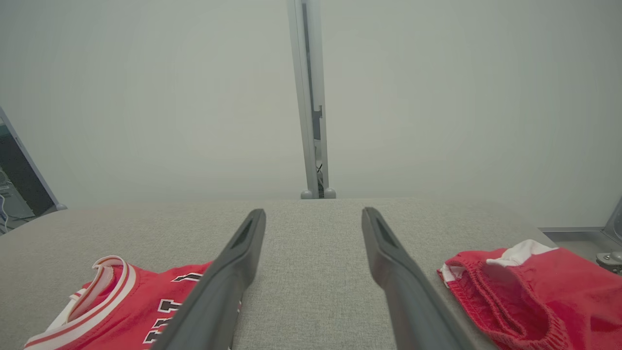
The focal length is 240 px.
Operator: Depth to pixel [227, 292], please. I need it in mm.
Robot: 70 mm
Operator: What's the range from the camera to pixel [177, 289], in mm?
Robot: 246 mm
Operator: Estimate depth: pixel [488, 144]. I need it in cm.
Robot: 66.5 cm
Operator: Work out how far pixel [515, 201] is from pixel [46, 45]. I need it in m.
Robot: 1.470 m
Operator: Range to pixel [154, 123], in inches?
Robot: 28.7 in
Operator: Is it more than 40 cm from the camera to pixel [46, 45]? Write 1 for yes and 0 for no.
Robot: 1
